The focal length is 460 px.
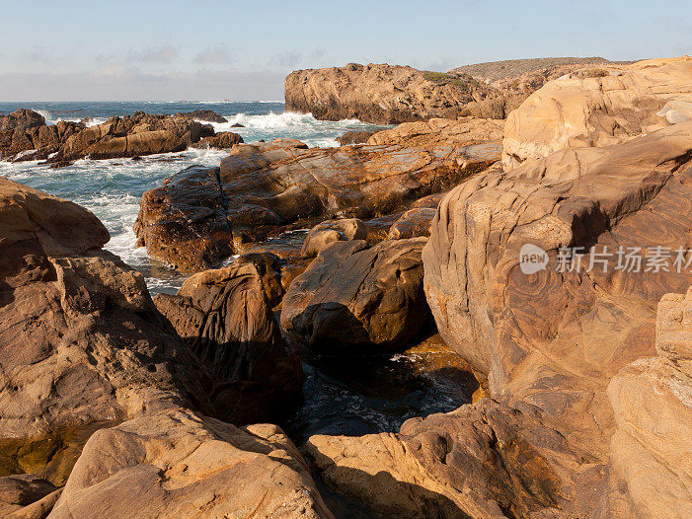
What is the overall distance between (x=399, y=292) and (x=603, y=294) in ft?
14.0

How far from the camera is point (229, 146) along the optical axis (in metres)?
39.4

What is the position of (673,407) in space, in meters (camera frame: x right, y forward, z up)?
(2.89, 4.12, -1.31)

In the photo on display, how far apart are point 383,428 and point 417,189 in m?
14.2

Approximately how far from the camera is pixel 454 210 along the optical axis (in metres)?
8.35

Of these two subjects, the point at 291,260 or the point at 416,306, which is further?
the point at 291,260

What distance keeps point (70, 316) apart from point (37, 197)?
1.47m

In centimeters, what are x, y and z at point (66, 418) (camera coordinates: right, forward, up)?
(-282, 467, -161)

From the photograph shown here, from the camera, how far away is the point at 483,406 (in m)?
5.74

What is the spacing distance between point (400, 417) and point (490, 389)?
5.28ft

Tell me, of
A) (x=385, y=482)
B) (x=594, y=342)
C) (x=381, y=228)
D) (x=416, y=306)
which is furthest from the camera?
(x=381, y=228)

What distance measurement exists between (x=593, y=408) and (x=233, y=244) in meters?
13.6

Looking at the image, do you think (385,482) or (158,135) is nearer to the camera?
(385,482)

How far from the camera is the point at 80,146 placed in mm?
36718

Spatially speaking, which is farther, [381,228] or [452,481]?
[381,228]

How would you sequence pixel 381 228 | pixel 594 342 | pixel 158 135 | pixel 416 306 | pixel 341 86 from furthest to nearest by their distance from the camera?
1. pixel 341 86
2. pixel 158 135
3. pixel 381 228
4. pixel 416 306
5. pixel 594 342

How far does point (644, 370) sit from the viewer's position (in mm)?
4752

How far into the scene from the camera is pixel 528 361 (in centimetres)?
650

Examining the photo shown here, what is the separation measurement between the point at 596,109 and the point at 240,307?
11030 millimetres

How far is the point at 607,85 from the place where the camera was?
1329 cm

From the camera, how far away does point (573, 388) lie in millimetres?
5897

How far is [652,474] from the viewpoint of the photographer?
3.80 metres

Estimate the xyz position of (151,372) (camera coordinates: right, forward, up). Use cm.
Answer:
(-221, 527, -129)
